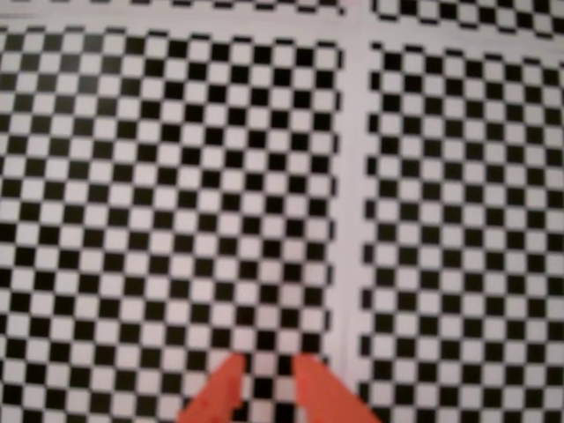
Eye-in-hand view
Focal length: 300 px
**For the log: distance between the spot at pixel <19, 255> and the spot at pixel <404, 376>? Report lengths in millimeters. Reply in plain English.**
About 117mm, straight-line.

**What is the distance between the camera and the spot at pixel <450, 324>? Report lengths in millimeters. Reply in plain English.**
That's 90mm.

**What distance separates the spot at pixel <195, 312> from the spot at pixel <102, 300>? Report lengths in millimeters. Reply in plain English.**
That's roughly 26mm.

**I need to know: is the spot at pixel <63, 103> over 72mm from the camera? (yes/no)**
Yes

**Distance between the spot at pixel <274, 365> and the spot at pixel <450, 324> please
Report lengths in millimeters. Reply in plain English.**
53mm or so.

